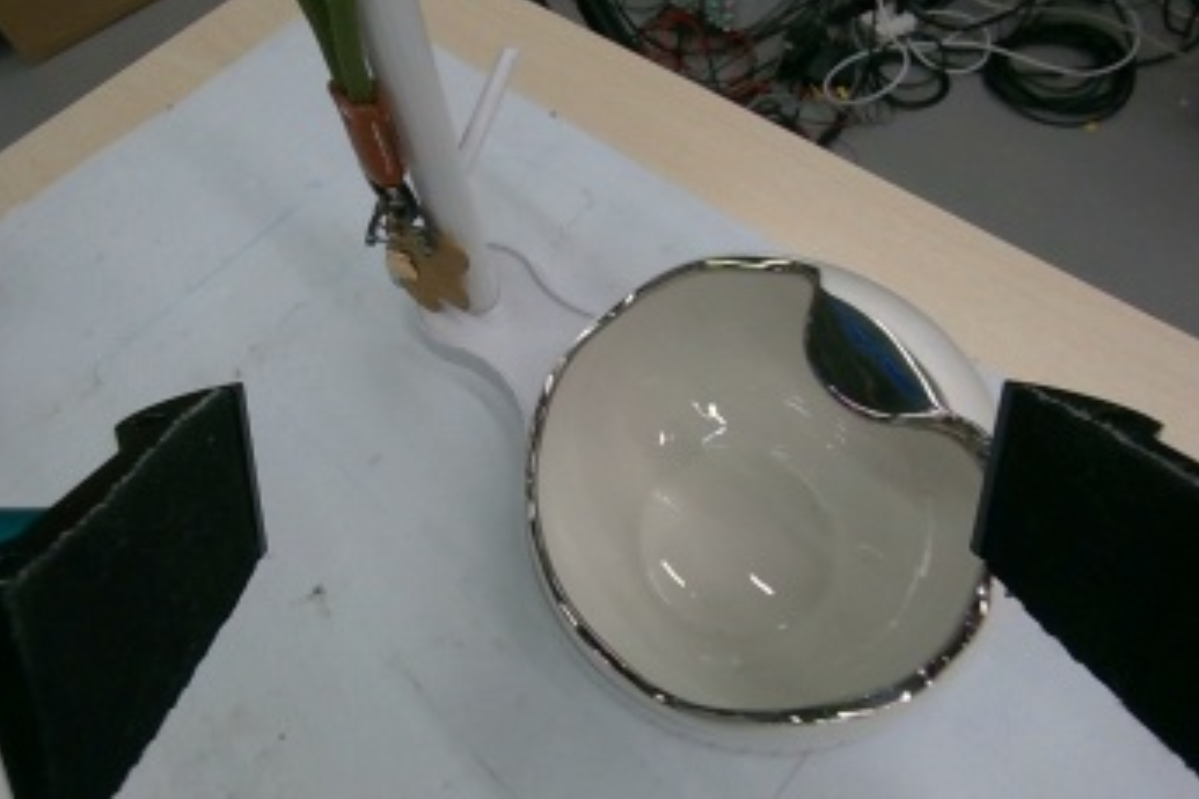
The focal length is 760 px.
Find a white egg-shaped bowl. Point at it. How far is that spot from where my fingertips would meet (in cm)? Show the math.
Where the fingertips would meet: at (595, 424), depth ~ 11.2 cm
White egg-shaped bowl: at (752, 498), depth ~ 27.2 cm
Forward = object depth - fingertip depth = 27.2 - 11.2 = 16.0 cm
Right of the fingertips ~ 6.9 cm
Down from the fingertips ~ 3.6 cm
Distance = sqrt(forward**2 + right**2 + down**2) = sqrt(16.0**2 + 6.9**2 + 3.6**2) = 17.8 cm
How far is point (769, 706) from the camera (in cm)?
18.9
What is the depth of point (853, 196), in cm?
37.9
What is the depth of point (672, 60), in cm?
133.5
